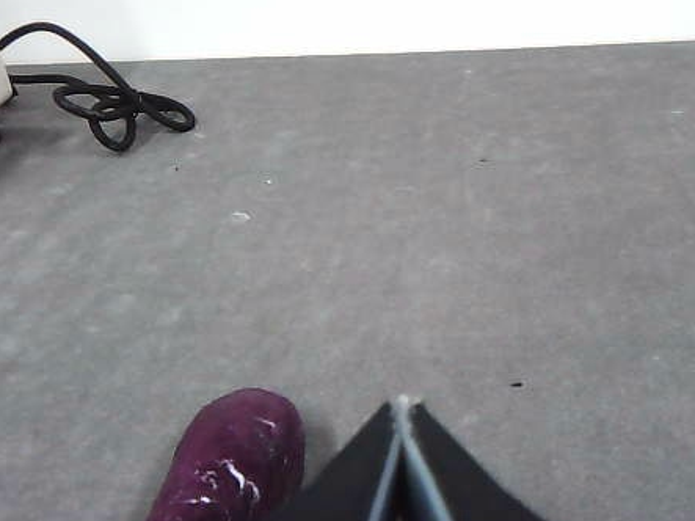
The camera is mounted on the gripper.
I'd like the distance from the camera to the point at [592, 96]. -> approx. 0.607 meters
how far is it the point at [592, 96] to the point at [636, 189] -> approx. 0.183 meters
is the point at [661, 499] more distant from the lens than the point at [132, 454]
Answer yes or no. -> no
What's the straight distance from the point at [661, 499] over to the point at [132, 454]? -> approx. 0.205 meters
